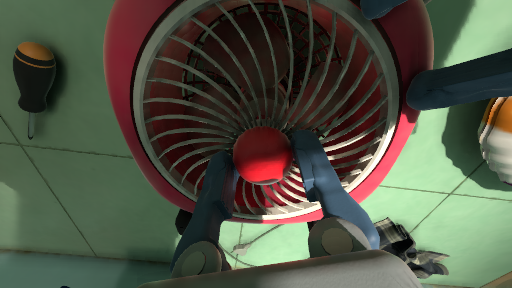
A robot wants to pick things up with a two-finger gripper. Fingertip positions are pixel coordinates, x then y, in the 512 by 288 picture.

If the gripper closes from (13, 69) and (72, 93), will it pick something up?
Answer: Yes

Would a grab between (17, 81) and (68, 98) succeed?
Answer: Yes

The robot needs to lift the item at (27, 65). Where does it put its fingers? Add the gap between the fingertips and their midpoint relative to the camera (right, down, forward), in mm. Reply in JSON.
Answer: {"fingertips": [[8, 55], [79, 85]], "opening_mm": 79, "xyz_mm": [-277, -96, 242]}

